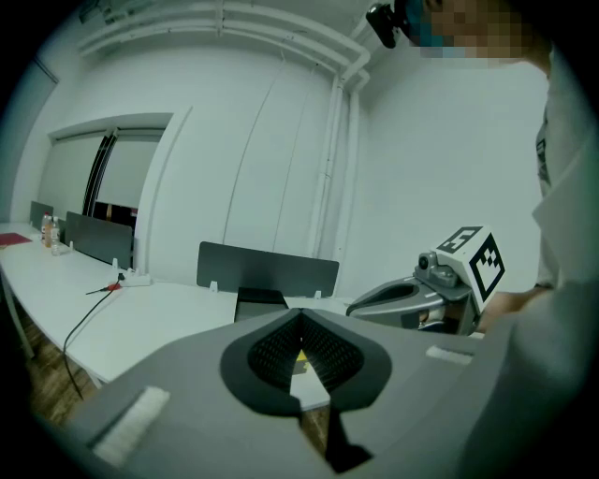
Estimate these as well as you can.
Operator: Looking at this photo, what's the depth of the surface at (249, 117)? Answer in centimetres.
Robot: 76.3 cm
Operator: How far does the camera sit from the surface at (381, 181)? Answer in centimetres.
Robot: 96.9 cm
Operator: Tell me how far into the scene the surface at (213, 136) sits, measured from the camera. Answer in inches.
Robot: 27.5 in
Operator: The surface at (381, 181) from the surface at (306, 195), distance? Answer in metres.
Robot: 0.611 m
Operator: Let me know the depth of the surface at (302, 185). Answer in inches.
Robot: 36.1 in
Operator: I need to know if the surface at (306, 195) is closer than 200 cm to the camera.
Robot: yep
